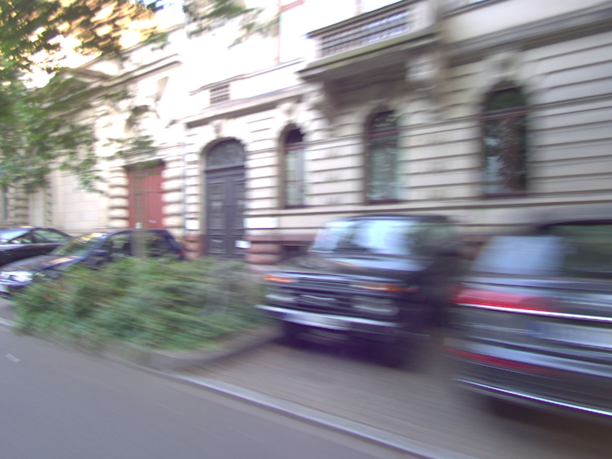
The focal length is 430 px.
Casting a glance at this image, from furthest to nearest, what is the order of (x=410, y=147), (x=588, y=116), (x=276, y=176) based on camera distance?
(x=276, y=176) > (x=410, y=147) > (x=588, y=116)

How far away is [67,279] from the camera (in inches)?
263

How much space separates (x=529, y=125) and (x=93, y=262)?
13.1m

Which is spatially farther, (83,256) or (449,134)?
(449,134)

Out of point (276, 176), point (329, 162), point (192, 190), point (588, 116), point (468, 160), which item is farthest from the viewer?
point (192, 190)

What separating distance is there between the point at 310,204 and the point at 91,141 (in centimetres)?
567

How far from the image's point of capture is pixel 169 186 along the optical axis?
550 inches

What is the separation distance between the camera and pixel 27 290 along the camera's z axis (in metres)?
6.31

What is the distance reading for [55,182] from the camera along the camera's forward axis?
1817 centimetres

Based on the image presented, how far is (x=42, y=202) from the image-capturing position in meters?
19.8

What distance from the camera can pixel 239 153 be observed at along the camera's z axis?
1546cm

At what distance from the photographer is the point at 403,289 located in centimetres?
426

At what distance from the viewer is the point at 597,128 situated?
792 centimetres

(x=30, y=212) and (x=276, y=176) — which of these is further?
(x=30, y=212)

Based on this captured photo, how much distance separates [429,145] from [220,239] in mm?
6979

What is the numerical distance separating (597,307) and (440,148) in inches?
283

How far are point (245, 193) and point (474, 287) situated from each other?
10234mm

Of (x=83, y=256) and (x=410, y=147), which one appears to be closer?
(x=83, y=256)

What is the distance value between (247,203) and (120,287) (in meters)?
6.08

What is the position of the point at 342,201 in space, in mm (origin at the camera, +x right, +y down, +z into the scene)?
(877, -667, 10569)

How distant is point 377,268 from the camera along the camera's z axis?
15.1 feet

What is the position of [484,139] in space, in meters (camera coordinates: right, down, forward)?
(3.73, -1.82, 9.33)

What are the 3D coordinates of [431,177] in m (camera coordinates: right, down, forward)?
(2.68, -1.08, 9.42)
